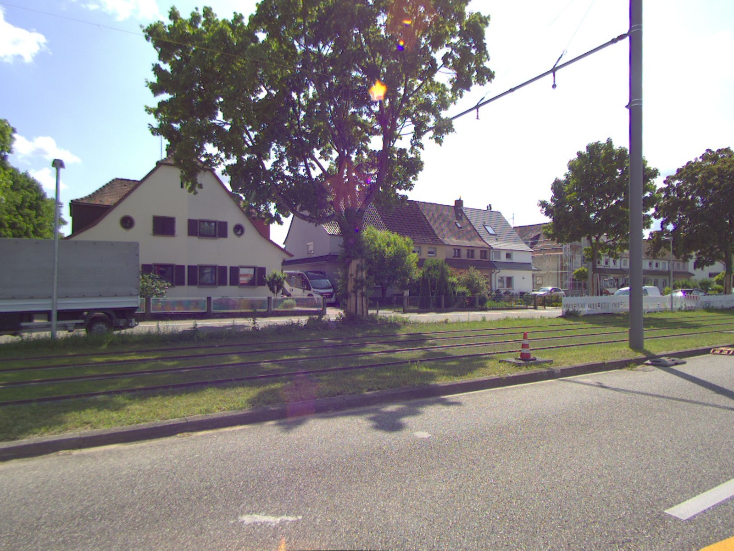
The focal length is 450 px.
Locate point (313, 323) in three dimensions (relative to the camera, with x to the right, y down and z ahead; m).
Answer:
(-1.83, 1.55, 15.17)

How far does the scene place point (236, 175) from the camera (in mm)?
17037

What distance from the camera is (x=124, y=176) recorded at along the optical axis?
29.0 meters

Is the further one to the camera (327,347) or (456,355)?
(327,347)

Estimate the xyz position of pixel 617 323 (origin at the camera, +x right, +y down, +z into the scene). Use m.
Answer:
(9.89, 1.85, 18.46)

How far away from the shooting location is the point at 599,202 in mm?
28430

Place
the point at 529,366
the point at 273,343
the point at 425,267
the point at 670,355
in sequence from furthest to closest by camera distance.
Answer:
1. the point at 425,267
2. the point at 273,343
3. the point at 670,355
4. the point at 529,366

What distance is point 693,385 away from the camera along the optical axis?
7.16m

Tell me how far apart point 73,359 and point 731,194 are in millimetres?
41774

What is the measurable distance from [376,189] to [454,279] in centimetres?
1660

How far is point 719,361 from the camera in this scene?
9.69 metres

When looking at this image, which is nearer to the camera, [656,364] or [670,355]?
[656,364]

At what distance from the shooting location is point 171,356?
9405mm

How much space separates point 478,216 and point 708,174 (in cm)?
2141

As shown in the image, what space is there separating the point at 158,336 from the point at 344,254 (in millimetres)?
8069

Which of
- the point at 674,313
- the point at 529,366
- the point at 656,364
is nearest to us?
the point at 529,366

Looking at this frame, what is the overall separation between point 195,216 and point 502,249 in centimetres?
3330

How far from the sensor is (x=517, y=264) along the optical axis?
4962 centimetres

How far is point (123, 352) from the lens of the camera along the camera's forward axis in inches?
388

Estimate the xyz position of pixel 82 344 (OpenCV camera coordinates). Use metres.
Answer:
(-6.96, 1.62, 10.67)

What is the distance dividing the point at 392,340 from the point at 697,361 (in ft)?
22.0

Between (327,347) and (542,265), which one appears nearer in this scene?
(327,347)

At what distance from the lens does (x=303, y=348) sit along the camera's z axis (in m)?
10.8
